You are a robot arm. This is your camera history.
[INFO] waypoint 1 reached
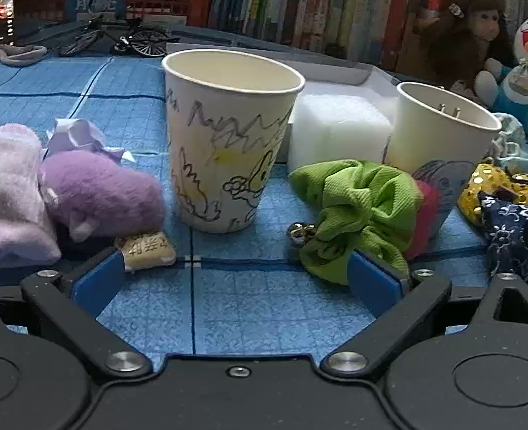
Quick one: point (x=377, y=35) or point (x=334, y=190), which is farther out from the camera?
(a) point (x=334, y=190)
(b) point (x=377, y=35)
(b) point (x=377, y=35)
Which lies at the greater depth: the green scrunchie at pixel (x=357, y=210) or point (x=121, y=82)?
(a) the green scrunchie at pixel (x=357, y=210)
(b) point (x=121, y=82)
(b) point (x=121, y=82)
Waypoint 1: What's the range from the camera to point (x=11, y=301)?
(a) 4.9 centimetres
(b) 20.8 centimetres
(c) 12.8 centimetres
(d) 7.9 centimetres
(d) 7.9 centimetres
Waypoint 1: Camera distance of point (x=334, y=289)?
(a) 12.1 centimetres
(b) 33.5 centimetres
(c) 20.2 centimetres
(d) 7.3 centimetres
(c) 20.2 centimetres
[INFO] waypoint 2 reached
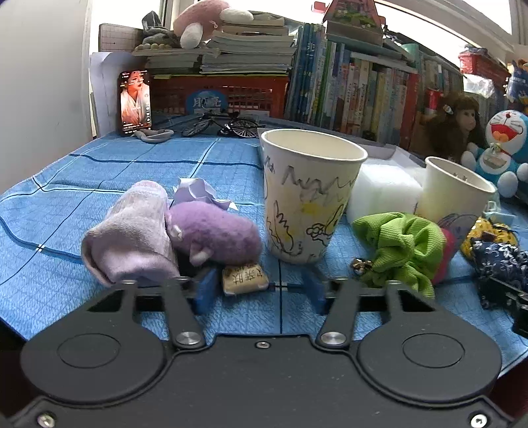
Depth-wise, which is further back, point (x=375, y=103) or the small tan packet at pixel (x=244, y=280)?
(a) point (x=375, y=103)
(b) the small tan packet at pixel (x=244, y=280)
(a) point (x=375, y=103)
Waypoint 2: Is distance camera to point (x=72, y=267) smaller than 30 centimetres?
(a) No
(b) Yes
(b) Yes
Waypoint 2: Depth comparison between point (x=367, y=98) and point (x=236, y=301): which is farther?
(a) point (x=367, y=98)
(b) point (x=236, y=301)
(a) point (x=367, y=98)
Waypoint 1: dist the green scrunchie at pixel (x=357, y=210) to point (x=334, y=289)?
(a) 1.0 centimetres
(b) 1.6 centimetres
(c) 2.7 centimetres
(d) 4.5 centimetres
(d) 4.5 centimetres
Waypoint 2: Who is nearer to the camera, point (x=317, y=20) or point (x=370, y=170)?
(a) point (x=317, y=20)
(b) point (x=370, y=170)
(b) point (x=370, y=170)
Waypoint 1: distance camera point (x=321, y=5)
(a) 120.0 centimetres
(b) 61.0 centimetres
(b) 61.0 centimetres
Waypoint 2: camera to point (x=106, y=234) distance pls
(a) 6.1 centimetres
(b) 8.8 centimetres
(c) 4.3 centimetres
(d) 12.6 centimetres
(d) 12.6 centimetres
